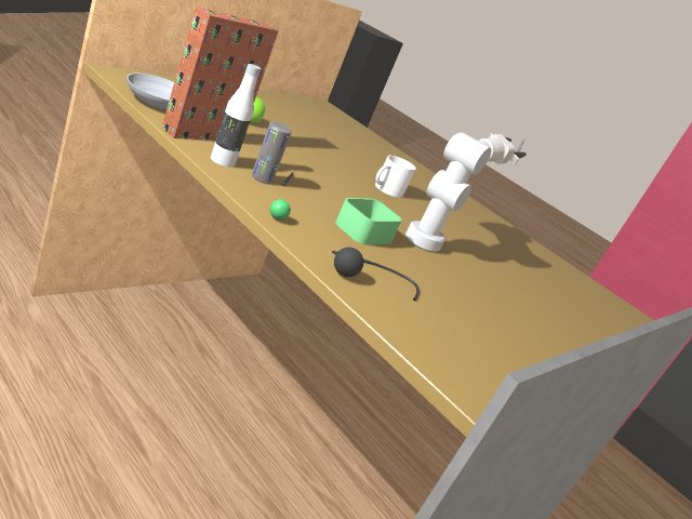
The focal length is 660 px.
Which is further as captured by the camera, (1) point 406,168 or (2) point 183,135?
(1) point 406,168

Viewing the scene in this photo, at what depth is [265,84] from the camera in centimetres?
221.9

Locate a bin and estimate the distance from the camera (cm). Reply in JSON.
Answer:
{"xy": [366, 226], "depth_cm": 140.5}

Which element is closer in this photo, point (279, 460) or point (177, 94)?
point (177, 94)

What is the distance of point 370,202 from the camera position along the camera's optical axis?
1.515 meters

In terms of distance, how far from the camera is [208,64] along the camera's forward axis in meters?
1.475

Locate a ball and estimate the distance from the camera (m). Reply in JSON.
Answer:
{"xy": [348, 262], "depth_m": 1.221}

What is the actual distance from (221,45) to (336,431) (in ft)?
4.076

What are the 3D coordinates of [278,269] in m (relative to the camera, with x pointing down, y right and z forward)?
(0.045, -0.298, 2.888)

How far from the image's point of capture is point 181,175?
2199 mm

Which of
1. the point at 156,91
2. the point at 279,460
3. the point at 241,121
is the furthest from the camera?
the point at 279,460

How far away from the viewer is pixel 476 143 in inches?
57.10

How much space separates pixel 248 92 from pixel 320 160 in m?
0.408

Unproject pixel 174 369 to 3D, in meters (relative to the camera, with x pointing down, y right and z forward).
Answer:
(0.347, -0.542, 2.053)

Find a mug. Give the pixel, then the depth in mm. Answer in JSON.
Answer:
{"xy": [395, 176], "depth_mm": 1758}

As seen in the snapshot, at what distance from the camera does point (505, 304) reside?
144.5cm

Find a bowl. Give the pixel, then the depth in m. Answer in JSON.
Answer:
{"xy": [152, 88], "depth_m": 1.735}

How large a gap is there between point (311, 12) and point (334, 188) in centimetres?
82.8

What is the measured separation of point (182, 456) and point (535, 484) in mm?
906

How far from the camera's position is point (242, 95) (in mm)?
1437

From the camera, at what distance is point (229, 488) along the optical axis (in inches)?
68.45
